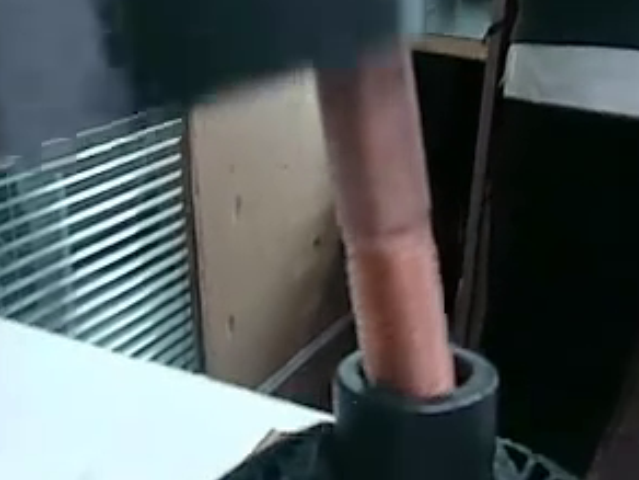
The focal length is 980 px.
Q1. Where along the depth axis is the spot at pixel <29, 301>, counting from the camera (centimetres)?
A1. 110.3 cm

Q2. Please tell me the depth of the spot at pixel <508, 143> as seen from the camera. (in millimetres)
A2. 975 mm

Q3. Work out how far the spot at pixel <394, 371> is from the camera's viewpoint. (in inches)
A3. 4.9 in

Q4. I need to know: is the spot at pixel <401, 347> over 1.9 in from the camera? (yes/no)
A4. Yes

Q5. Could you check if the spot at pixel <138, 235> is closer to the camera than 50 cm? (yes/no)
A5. No

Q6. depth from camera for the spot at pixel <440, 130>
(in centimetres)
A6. 193.1 cm

